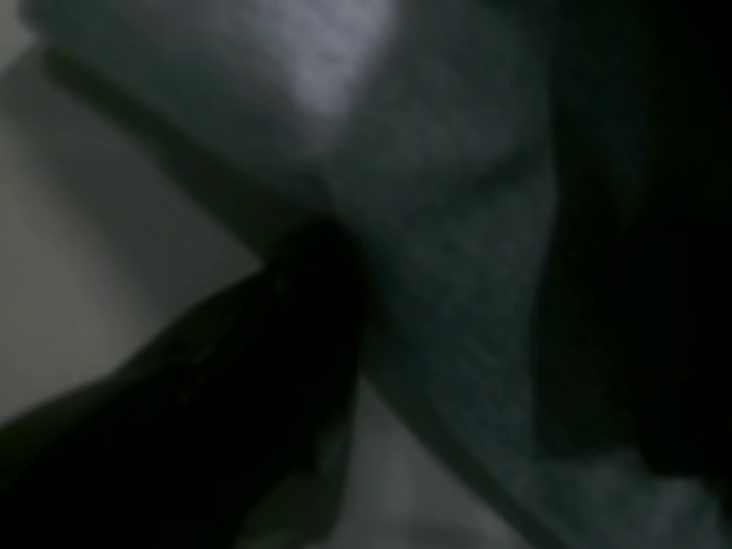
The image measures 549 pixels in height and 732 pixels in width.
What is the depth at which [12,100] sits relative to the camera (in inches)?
4.16

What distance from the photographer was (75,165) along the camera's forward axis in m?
0.11

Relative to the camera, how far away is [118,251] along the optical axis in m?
0.11

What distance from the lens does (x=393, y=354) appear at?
109 mm

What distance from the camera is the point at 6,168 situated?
10.5 cm

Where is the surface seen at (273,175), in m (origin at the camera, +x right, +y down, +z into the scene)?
(-0.014, -0.016, 0.104)

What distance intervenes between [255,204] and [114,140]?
2.4 centimetres

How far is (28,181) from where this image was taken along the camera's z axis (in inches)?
4.17

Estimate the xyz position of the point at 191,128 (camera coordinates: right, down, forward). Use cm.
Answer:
(-2.6, -2.3, 10.5)

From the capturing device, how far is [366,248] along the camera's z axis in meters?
0.10

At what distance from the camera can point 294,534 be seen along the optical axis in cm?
11.4

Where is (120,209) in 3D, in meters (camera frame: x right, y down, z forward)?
(-0.038, -0.010, 0.109)

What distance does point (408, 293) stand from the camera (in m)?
0.10
